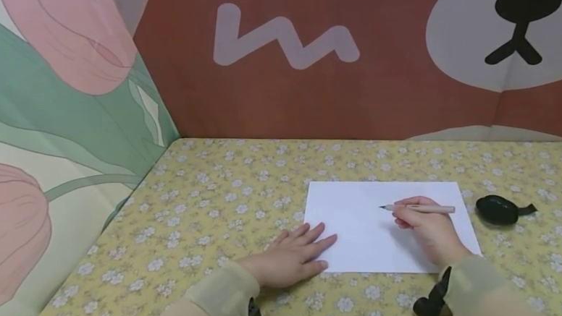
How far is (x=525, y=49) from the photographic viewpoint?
1.822 feet

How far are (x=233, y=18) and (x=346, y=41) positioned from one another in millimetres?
218

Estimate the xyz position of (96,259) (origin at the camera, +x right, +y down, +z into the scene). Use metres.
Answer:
(-0.302, 0.186, 0.655)

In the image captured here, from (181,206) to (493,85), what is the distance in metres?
0.675

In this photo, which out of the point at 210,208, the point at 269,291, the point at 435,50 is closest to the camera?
the point at 269,291

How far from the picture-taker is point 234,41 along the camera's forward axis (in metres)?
0.676

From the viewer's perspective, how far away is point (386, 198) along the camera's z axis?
64.4 centimetres

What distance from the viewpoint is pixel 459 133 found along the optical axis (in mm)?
725

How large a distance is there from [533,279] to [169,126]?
81.9 centimetres

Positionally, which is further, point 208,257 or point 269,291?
point 208,257

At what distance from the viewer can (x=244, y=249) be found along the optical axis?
611 mm

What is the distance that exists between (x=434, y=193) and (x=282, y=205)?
29.7 cm

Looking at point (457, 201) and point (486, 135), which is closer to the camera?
point (457, 201)

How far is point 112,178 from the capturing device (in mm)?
728

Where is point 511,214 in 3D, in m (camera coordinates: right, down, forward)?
(0.404, 0.113, 0.553)

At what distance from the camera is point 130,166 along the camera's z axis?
0.770 metres

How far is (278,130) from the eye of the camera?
0.819 m

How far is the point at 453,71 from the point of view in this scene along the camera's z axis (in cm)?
62.2

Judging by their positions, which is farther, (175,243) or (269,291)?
(175,243)

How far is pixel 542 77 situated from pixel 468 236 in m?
0.376

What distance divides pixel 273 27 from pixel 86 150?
410 millimetres

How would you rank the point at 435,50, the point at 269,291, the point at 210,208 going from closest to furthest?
the point at 269,291 < the point at 435,50 < the point at 210,208

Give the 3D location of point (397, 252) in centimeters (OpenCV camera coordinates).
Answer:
(18.9, 17.1, 54.9)
